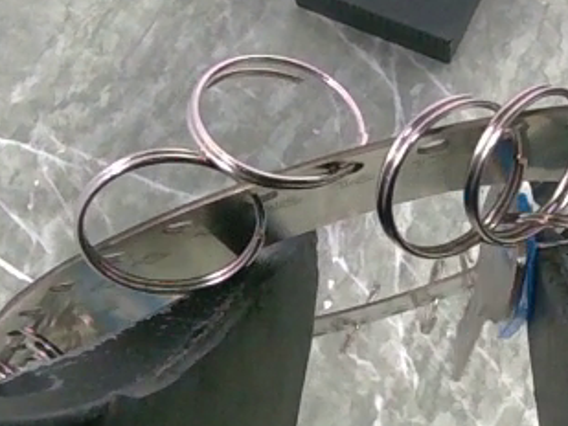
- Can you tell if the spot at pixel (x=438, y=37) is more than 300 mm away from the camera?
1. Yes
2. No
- 1
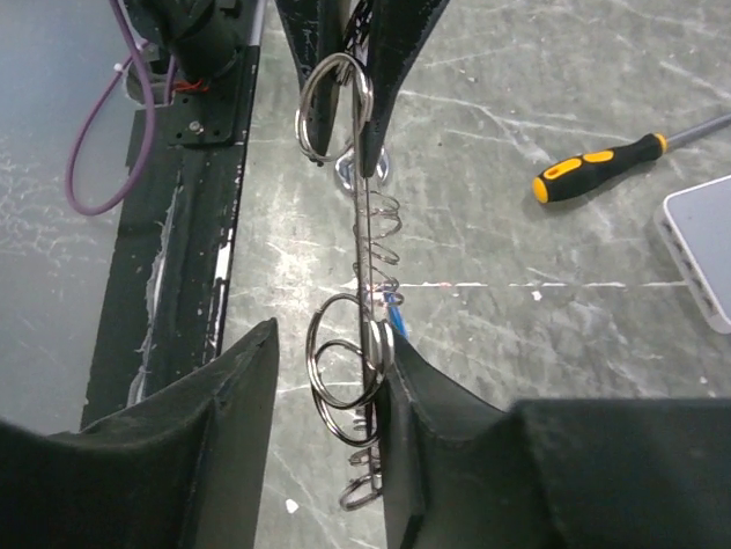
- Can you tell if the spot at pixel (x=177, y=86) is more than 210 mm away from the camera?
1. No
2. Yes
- 2
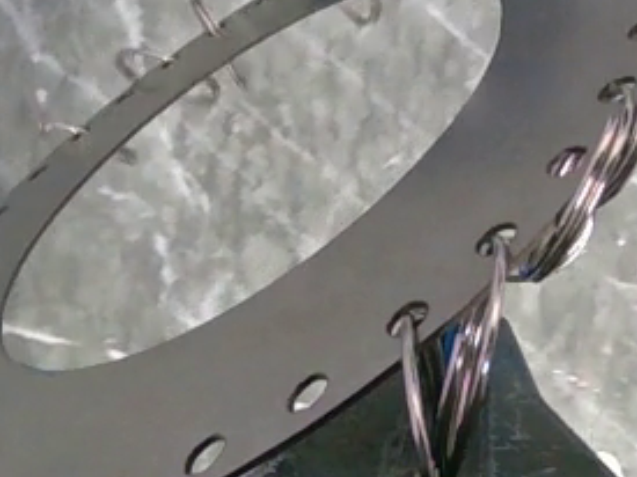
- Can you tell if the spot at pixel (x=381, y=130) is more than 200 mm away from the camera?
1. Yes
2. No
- 1
